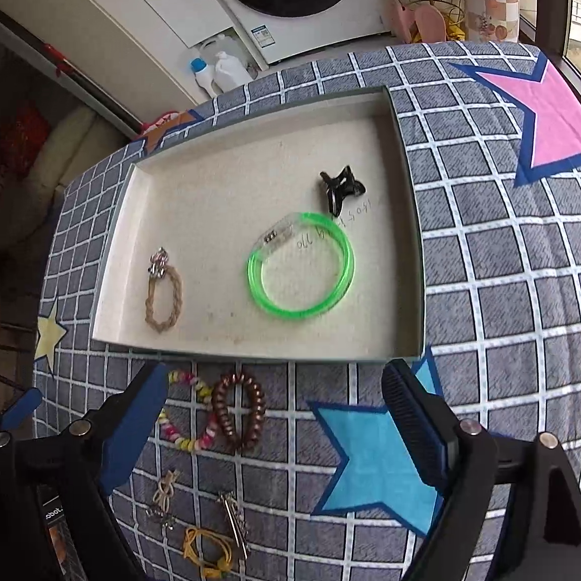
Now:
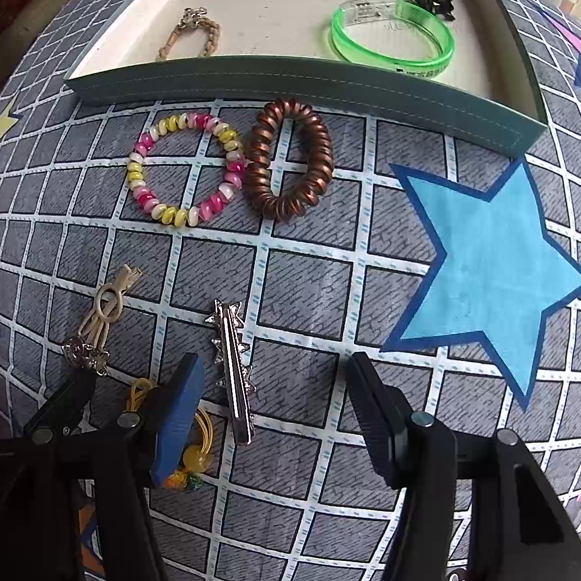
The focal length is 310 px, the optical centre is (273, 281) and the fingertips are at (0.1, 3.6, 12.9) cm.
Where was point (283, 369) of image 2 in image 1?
[260, 523]
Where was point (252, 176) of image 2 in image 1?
[223, 425]
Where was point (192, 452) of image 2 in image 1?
[222, 561]
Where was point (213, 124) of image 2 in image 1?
[195, 382]
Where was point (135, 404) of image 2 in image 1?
[190, 538]
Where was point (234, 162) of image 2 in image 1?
[212, 413]
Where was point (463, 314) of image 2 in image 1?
[364, 493]
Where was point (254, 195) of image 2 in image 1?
[227, 436]
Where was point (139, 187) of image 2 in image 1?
[165, 424]
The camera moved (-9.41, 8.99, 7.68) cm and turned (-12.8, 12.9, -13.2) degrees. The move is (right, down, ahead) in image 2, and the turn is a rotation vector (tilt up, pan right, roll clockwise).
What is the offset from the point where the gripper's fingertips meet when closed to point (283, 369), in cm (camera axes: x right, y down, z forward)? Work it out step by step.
In image 1: (260, 523)
Lens distortion: too large to triangulate
Depth by eye ≈ 12.9 cm
Right of the camera = (x - centre x) * depth / focal length = (283 - 273) * 12.9 / 310 = 0.4 cm
Down from the camera = (y - centre y) * depth / focal length = (369 - 281) * 12.9 / 310 = 3.7 cm
Offset = (right, down, depth) - fingertips = (0.4, 3.7, 12.9) - (0.1, 3.6, 12.9) = (0.3, 0.1, 0.0) cm
Between the fingers? yes
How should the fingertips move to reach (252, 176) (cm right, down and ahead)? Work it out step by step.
In image 1: (223, 425)
Lens distortion: too large to triangulate
Depth by eye ≈ 13.4 cm
Right of the camera ≈ -1.0 cm
Down from the camera ≈ -4.7 cm
Offset = (right, down, depth) - fingertips = (-1.0, -4.7, 13.4) - (0.1, 3.6, 12.9) = (-1.1, -8.3, 0.5) cm
Between the fingers? no
